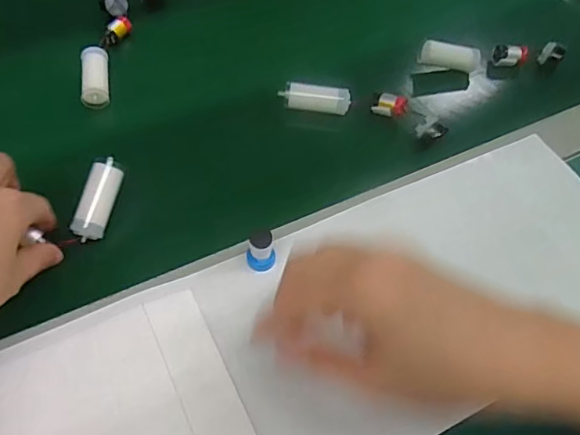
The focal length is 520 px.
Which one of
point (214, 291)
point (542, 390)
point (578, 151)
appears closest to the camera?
point (542, 390)

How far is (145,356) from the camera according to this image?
0.975ft

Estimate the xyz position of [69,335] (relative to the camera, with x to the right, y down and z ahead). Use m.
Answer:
(-0.130, 0.069, 0.304)

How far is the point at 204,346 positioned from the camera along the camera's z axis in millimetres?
304

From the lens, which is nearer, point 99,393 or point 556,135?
point 99,393

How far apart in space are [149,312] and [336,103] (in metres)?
0.22

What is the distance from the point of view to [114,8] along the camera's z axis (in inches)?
18.40

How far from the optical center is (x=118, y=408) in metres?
0.28

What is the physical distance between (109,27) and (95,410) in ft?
1.05

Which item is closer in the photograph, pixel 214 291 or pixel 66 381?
pixel 66 381

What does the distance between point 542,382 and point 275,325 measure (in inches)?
4.92

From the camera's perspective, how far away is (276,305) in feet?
0.87

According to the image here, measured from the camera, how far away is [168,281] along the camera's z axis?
0.33m

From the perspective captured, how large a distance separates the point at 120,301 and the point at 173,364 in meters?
0.05

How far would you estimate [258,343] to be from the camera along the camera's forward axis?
26.7 cm

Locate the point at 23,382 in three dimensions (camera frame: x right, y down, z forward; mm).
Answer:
(-149, 92, 288)

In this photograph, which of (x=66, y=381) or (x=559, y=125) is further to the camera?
(x=559, y=125)

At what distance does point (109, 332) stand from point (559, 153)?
353mm

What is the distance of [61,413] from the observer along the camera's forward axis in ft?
0.93

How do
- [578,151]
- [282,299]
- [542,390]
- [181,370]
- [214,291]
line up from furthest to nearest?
[578,151] > [214,291] > [181,370] > [282,299] > [542,390]

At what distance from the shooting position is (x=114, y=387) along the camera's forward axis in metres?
0.29

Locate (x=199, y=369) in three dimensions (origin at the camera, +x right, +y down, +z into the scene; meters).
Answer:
(-0.052, 0.087, 0.296)

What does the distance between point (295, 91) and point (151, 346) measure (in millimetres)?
225
